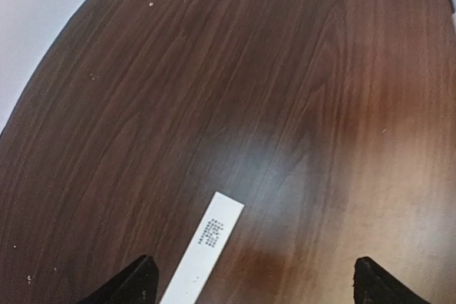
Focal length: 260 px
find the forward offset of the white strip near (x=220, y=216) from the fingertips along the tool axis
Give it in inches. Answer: Approx. 4.5 inches
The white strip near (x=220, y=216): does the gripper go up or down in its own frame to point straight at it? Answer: Down
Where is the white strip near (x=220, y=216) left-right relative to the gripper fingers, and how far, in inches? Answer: 1.2 inches left
